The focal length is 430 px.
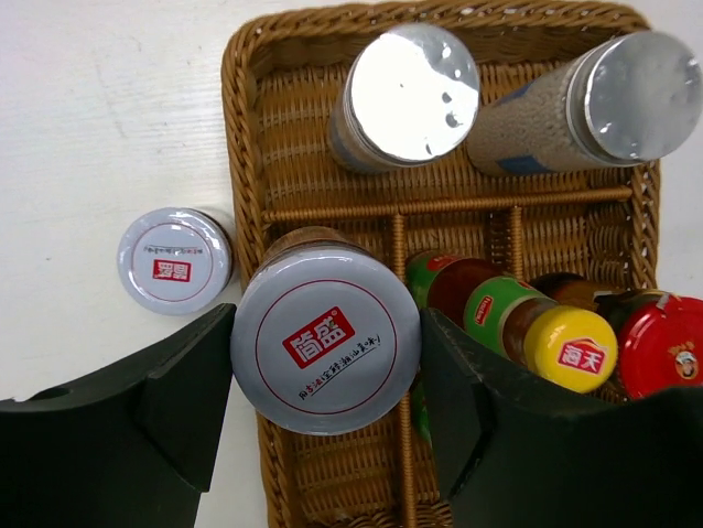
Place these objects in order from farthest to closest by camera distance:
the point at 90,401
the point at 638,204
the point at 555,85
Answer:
the point at 638,204, the point at 555,85, the point at 90,401

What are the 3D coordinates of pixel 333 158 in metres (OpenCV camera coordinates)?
(-0.014, -0.079, 0.324)

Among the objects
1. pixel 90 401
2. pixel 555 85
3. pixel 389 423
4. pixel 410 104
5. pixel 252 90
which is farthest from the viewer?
pixel 389 423

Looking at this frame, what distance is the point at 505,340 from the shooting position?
0.186 metres

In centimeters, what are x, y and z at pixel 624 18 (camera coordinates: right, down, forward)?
(18.3, -16.5, 29.2)

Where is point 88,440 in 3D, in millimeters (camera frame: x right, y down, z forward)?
(-39, 26, 63)

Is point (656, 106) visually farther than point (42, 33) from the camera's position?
No

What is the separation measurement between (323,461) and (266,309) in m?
0.267

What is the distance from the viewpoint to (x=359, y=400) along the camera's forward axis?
0.463 ft

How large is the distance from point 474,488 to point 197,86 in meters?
0.324

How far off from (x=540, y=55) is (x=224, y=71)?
0.233 meters

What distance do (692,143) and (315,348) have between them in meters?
0.405

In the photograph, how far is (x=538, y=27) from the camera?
0.953ft

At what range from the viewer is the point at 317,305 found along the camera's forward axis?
13.5 centimetres

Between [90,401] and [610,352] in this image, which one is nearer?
[90,401]

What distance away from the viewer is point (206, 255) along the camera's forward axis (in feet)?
0.793

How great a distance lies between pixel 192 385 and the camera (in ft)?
0.342

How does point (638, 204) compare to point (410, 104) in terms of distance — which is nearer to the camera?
point (410, 104)

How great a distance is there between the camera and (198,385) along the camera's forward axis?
10.9 centimetres

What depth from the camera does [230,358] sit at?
136mm

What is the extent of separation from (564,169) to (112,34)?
1.048 feet

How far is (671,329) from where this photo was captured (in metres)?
0.228

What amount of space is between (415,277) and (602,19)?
0.697 feet
